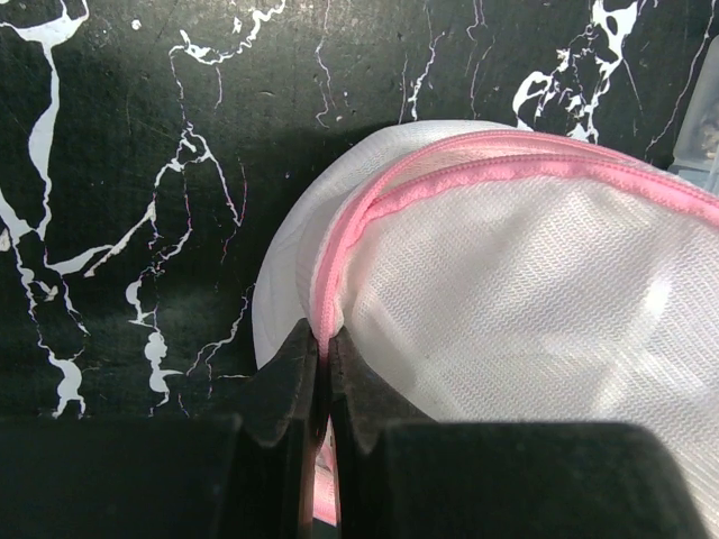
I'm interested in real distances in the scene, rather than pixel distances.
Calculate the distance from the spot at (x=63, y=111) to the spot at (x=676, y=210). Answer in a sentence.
The straight-line distance between the spot at (x=63, y=111) and the spot at (x=676, y=210) is 17.9 centimetres.
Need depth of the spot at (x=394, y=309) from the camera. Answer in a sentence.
The estimated depth of the spot at (x=394, y=309) from the camera is 12.6 centimetres.
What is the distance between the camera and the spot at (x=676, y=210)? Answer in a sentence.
Looking through the camera, the spot at (x=676, y=210) is about 12.7 centimetres away.
